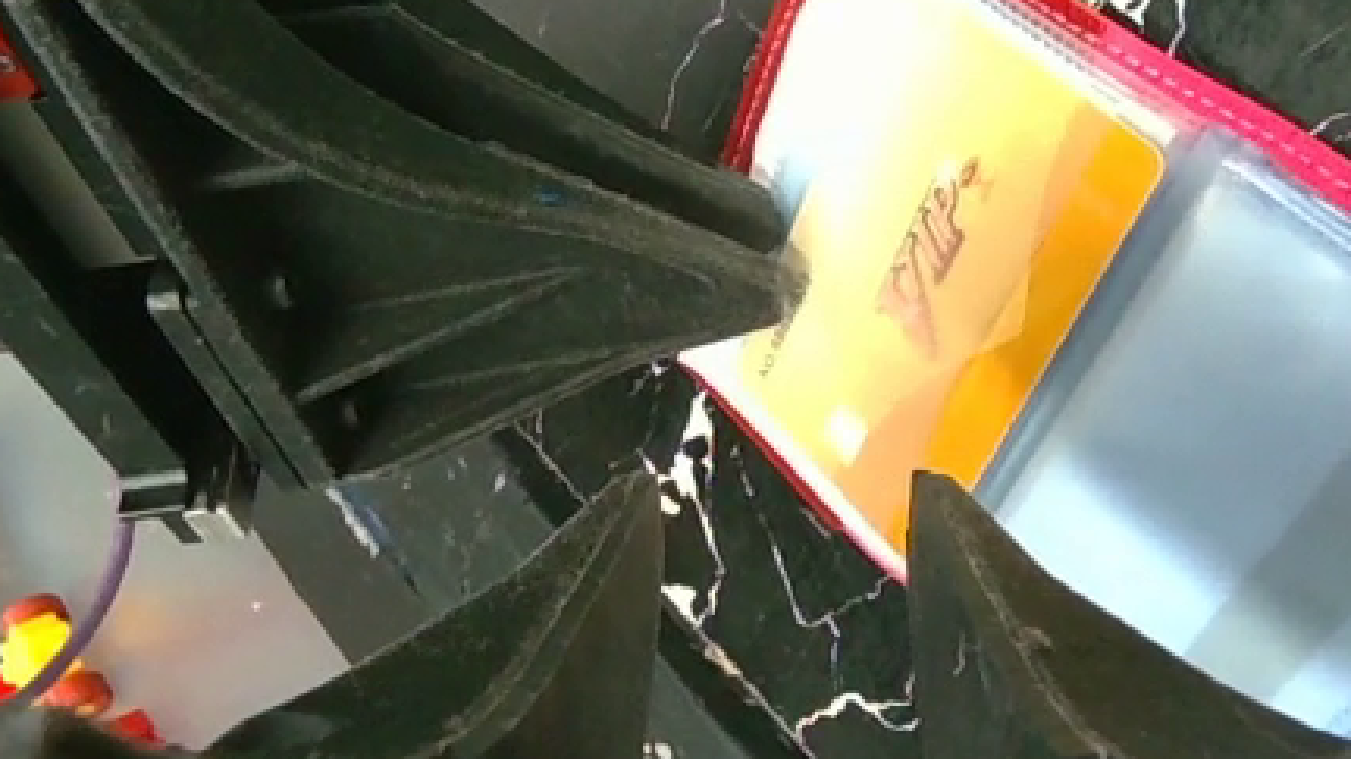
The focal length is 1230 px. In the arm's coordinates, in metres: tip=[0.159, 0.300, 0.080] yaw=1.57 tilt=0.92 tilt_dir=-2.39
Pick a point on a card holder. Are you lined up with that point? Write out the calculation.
Card holder: at (1327, 446)
Going straight down, the gripper lands at: (1022, 407)
Error right in the picture ≈ 0.046 m
Error up in the picture ≈ 0.004 m
Picture right, in the arm's axes = (cos(yaw), sin(yaw)) = (cos(1.57), sin(1.57)) = (0.001, 1.000)
Picture up, in the arm's axes = (-sin(yaw), cos(yaw)) = (-1.000, 0.001)
Move = error right * picture right + error up * picture up = 0.046 * (0.001, 1.000) + 0.004 * (-1.000, 0.001) = (-0.004, 0.046) m
Target = tip + move = (0.159, 0.300) + (-0.004, 0.046) = (0.155, 0.346) m
Distance to move = sqrt((-0.004)^2 + 0.046^2) = 0.046 m
Lined up (within 0.02 m)? 0.046 >= 0.02, so no
